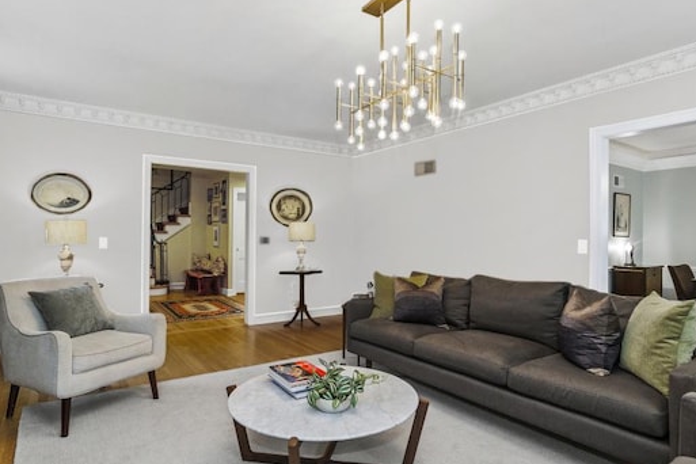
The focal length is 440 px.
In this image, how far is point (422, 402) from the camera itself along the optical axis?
2134mm

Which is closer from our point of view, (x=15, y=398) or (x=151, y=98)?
(x=15, y=398)

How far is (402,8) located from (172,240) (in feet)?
27.2

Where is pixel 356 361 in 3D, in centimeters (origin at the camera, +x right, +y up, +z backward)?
(8, -125, -416)

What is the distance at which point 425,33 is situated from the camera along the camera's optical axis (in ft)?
9.96

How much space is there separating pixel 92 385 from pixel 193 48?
244 cm

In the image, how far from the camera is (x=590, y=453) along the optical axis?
234cm

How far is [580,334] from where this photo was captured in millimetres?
2507

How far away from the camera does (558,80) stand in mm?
3884

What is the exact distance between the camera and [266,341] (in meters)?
5.01

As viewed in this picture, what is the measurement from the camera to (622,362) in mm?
2432

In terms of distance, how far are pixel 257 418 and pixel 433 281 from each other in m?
2.17

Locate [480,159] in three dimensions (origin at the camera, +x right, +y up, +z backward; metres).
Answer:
(1.47, 0.80, -4.78)

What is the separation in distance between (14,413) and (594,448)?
3570 mm

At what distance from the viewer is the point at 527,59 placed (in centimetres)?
343

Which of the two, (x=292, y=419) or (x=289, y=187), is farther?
(x=289, y=187)

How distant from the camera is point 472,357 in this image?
2.78 meters

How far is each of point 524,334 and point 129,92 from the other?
4.22 meters

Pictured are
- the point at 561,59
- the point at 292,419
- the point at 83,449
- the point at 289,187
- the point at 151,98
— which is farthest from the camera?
the point at 289,187

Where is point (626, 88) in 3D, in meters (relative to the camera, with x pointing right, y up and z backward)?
(2.29, 1.18, -3.56)

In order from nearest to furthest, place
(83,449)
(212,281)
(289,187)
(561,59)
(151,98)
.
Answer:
(83,449), (561,59), (151,98), (289,187), (212,281)

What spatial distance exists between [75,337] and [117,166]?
253 cm

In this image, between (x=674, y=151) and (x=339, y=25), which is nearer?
(x=339, y=25)
